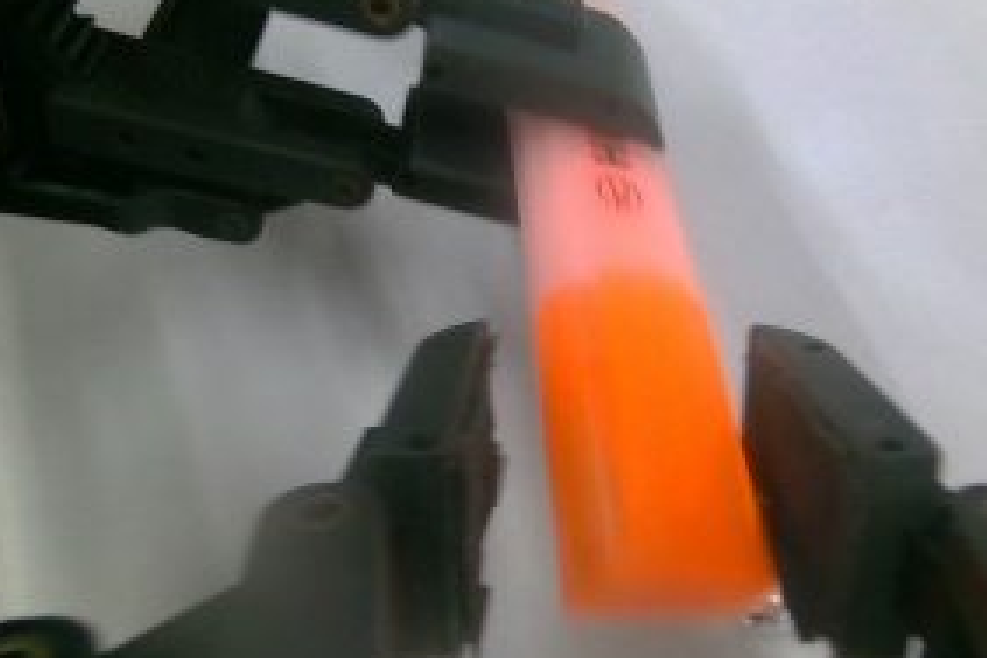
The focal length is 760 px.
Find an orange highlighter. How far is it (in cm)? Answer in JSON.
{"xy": [663, 558], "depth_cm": 7.8}
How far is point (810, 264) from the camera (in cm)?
16.7
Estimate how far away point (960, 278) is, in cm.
16.1
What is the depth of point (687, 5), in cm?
19.6
